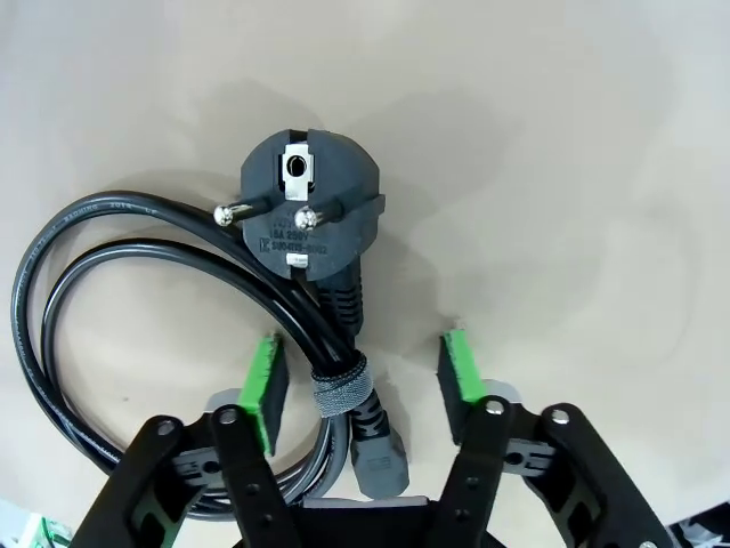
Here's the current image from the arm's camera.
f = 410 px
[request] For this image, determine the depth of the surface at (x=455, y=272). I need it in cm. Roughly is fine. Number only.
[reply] 14
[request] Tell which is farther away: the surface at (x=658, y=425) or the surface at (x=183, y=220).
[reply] surface at (x=658, y=425)
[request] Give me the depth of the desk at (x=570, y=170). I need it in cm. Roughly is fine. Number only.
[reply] 13
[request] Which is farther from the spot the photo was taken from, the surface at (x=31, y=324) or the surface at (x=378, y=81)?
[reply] surface at (x=31, y=324)
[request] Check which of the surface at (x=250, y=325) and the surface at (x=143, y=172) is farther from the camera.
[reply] surface at (x=250, y=325)
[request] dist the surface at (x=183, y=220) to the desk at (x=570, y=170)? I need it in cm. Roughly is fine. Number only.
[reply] 13
